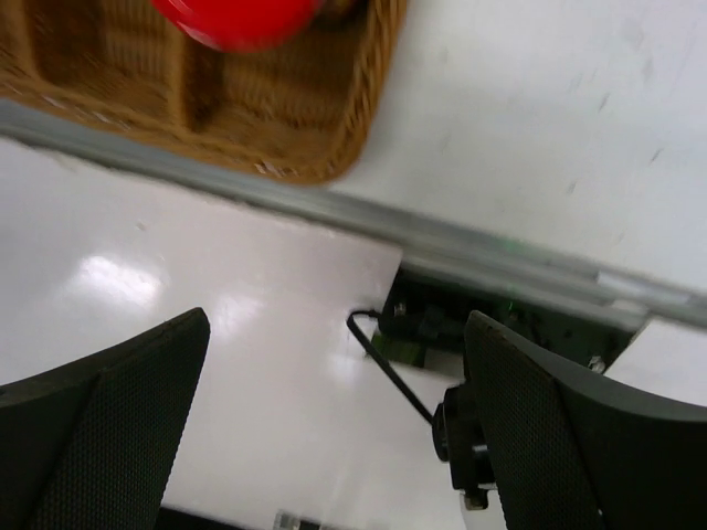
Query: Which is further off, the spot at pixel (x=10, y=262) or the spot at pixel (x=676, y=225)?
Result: spot at pixel (x=10, y=262)
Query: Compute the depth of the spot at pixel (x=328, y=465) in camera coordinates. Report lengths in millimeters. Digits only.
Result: 547
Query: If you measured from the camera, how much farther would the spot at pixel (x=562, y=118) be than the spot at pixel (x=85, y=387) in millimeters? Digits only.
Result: 184
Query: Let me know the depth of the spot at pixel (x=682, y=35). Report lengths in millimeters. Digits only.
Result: 233
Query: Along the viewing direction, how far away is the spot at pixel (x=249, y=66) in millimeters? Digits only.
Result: 268
